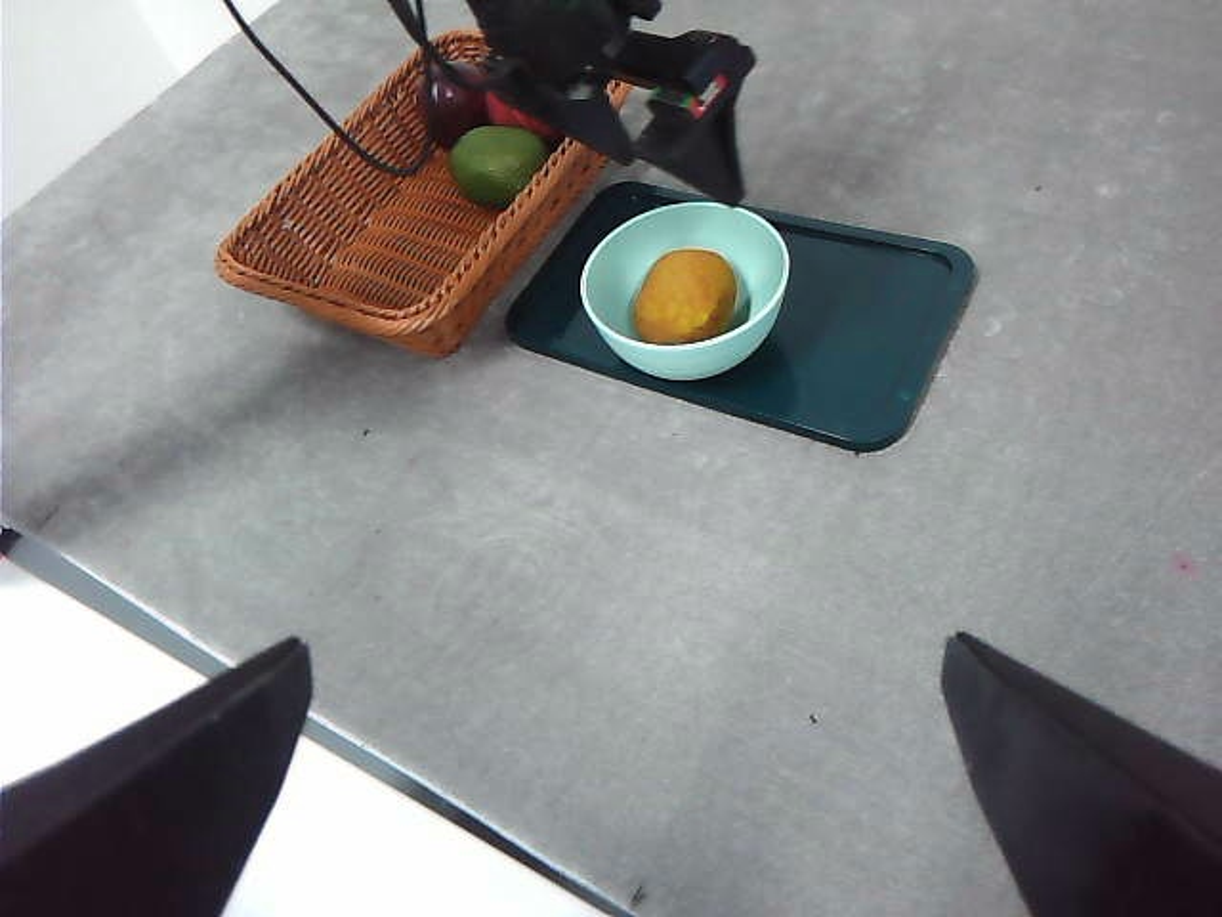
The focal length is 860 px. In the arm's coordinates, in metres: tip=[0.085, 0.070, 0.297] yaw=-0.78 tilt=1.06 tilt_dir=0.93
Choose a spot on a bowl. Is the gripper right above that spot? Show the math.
Bowl: pixel (736, 234)
Where the gripper would land: below the picture
Error right in the picture ~ 0.016 m
Error up in the picture ~ 0.373 m
Picture right, in the arm's axes = (cos(yaw), sin(yaw)) = (cos(-0.78), sin(-0.78)) = (0.711, -0.703)
Picture up, in the arm's axes = (-sin(yaw), cos(yaw)) = (0.703, 0.711)
Move = error right * picture right + error up * picture up = 0.016 * (0.711, -0.703) + 0.373 * (0.703, 0.711) = (0.274, 0.254) m
Goal = tip + move = (0.085, 0.070) + (0.274, 0.254) = (0.359, 0.324) m
Length of the move = sqrt(0.274**2 + 0.254**2) = 0.374 m
Lined up (within 0.02 m)? 0.374 >= 0.02, so no
